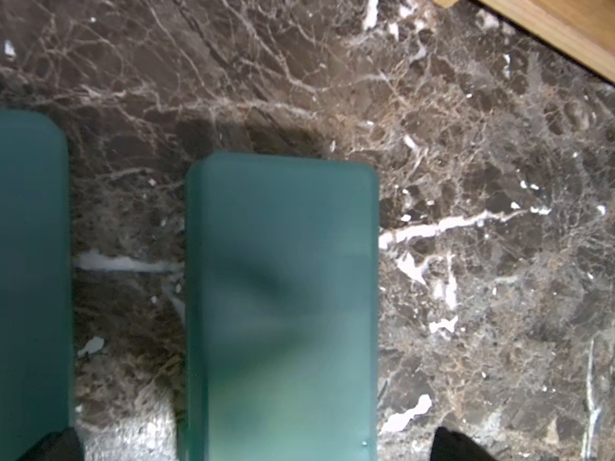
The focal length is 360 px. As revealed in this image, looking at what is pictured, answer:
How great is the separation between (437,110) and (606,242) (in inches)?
6.11

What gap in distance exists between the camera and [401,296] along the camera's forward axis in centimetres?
17.7

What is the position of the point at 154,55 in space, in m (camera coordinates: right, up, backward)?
(-0.055, 0.058, -0.125)

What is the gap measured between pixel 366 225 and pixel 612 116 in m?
0.221

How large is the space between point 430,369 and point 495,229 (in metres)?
0.078

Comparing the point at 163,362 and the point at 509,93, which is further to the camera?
the point at 509,93

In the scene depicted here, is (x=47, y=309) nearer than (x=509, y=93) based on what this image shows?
Yes

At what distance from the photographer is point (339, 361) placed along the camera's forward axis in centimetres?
12.8

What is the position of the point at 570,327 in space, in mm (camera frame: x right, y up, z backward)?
(155, -55, -238)

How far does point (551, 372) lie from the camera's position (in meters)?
0.230

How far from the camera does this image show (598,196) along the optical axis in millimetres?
253

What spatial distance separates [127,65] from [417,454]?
0.664 feet

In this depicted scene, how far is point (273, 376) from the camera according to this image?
0.117m

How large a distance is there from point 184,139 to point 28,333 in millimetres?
77

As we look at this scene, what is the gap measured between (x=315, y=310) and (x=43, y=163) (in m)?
0.091

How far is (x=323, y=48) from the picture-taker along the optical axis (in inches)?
6.24

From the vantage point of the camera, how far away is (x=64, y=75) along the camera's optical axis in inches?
4.38

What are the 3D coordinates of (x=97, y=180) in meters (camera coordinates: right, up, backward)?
(-0.072, 0.016, -0.115)

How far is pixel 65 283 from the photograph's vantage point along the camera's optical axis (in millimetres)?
89

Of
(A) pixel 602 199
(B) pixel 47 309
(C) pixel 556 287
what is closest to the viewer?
(B) pixel 47 309

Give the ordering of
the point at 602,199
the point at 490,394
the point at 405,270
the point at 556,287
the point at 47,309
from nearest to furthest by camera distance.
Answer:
the point at 47,309 < the point at 405,270 < the point at 490,394 < the point at 556,287 < the point at 602,199

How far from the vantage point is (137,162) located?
0.122m
